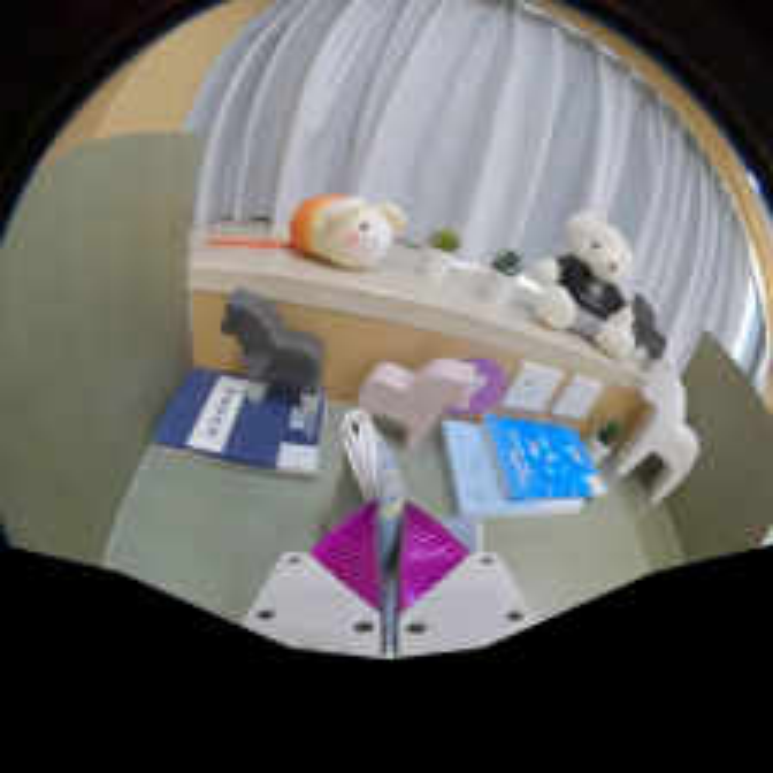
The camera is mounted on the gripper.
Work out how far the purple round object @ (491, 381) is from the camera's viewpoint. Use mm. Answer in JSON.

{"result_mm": 468}

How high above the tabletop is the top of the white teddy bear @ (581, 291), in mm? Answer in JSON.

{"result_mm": 416}

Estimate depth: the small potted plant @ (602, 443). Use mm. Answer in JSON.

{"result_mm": 503}

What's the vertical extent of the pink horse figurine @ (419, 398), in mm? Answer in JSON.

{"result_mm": 147}

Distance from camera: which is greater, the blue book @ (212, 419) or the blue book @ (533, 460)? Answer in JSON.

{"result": "blue book @ (533, 460)"}

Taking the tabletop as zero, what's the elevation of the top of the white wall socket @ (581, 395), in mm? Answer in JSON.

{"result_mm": 145}

